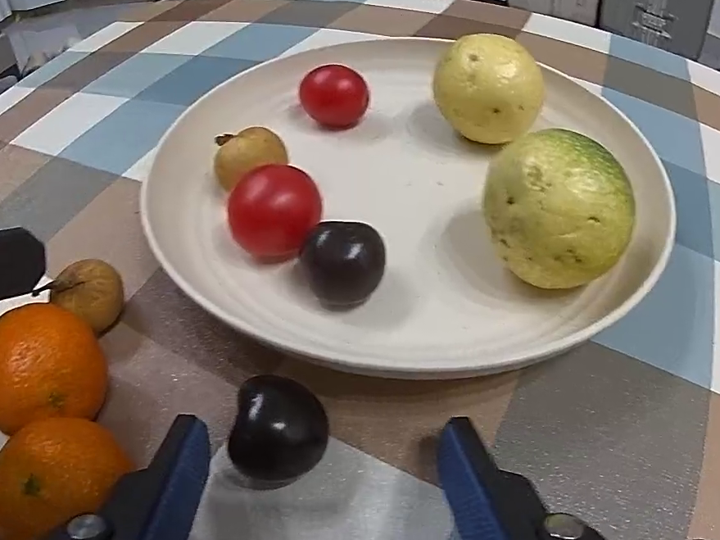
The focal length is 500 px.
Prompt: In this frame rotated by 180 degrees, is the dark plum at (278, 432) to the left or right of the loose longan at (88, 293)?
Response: Left

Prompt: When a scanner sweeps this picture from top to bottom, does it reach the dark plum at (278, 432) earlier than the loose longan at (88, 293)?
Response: No

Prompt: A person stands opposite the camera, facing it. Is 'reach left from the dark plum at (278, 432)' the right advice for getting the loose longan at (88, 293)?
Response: No

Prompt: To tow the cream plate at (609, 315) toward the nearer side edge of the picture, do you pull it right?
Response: Yes

